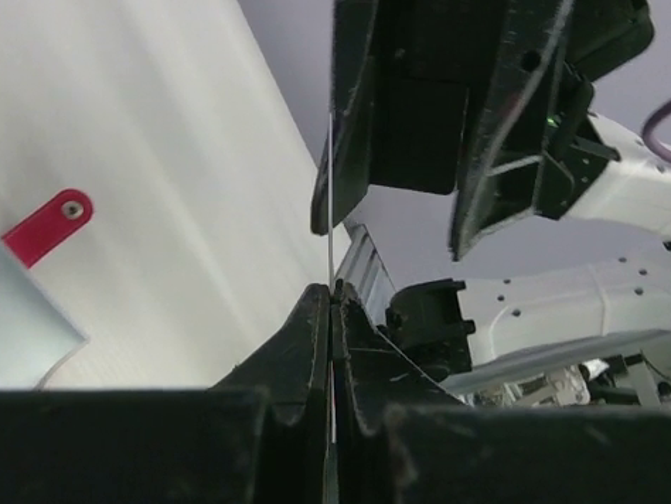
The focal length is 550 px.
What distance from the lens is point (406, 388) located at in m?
0.08

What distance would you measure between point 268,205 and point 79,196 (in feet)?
0.97

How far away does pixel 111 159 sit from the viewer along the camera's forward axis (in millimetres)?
377

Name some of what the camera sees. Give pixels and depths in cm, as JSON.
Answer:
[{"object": "card", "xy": [330, 203], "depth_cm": 19.7}]

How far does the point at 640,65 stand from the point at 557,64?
0.52m

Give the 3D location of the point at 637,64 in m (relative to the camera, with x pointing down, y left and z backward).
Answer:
(-0.221, -0.356, -0.640)

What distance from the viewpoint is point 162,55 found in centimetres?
48.0

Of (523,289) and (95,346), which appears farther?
(523,289)

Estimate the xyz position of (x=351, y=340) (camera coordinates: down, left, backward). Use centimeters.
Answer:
(1.6, -0.3, -10.1)

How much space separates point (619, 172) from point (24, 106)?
14.59 inches

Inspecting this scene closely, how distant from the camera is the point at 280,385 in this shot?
8.0cm

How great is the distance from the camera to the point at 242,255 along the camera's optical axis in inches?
19.68

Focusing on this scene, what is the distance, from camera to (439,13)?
226mm

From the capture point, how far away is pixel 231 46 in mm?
625

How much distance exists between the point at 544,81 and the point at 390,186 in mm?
83

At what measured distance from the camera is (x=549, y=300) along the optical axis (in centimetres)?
48.1

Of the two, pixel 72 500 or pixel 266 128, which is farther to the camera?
pixel 266 128

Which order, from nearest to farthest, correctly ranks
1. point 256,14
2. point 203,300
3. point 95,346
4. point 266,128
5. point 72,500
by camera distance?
point 72,500 < point 95,346 < point 203,300 < point 266,128 < point 256,14
